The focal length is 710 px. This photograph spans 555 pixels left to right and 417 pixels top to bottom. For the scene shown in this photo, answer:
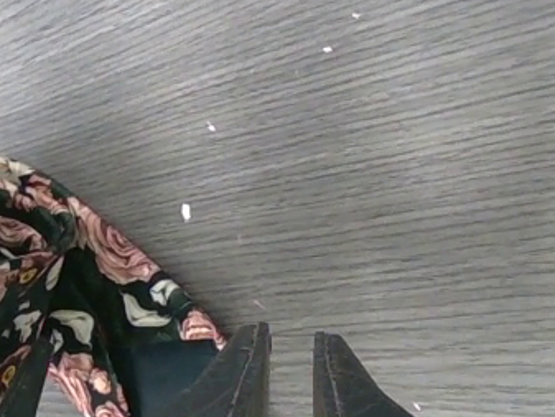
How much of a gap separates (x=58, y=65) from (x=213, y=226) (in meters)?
0.079

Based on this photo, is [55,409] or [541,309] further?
[55,409]

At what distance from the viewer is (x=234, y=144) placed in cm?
21.5

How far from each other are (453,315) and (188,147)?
96mm

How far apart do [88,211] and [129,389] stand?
6.3 centimetres

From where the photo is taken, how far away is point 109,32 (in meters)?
0.232

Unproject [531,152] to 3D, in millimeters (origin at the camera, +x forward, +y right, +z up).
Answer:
(171, 61, 13)

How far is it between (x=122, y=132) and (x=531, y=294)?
138mm

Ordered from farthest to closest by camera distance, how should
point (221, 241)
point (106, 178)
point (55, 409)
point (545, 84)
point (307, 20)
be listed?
1. point (55, 409)
2. point (106, 178)
3. point (221, 241)
4. point (307, 20)
5. point (545, 84)

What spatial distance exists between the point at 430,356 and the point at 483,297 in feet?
0.078

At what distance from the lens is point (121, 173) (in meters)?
0.241

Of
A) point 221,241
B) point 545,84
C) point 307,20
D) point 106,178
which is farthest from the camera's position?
point 106,178

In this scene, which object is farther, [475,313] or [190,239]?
[190,239]

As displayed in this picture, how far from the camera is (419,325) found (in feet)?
0.637

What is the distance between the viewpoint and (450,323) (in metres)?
0.189

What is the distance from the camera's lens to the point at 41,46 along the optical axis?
0.249 m

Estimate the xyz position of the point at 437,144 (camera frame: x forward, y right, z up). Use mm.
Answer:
(183, 41, 16)

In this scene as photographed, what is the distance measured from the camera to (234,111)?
213 mm

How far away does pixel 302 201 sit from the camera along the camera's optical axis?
20.7 cm

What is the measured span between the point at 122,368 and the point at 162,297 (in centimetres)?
3.6

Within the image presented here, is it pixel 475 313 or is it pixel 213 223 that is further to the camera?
pixel 213 223

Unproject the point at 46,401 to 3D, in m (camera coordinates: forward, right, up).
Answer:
(0.286, -0.093, -0.078)

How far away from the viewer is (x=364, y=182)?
0.195 m
